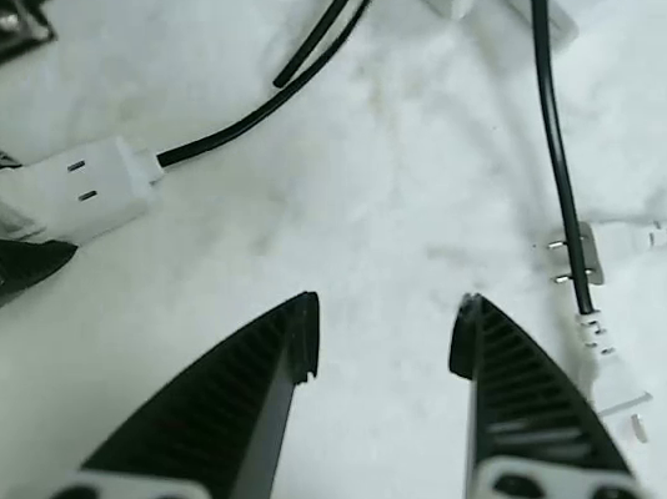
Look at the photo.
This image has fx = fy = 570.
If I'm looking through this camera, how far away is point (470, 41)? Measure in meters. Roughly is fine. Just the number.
0.21
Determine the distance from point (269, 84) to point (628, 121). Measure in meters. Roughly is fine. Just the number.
0.13
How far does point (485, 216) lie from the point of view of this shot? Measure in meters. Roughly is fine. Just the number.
0.21
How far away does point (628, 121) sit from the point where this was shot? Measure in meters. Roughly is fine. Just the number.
0.21
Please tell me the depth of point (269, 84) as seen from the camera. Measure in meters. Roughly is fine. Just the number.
0.22
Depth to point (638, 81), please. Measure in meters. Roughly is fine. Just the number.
0.21
